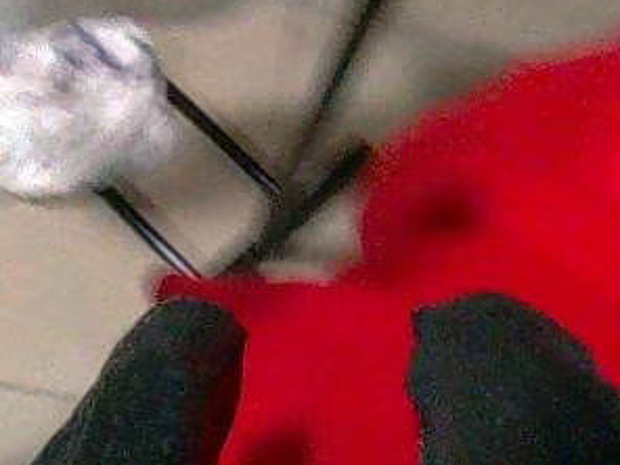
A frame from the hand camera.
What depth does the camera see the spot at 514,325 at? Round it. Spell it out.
Nine centimetres

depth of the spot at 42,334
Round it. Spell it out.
Eighty centimetres

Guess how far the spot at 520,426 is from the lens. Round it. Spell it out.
Seven centimetres

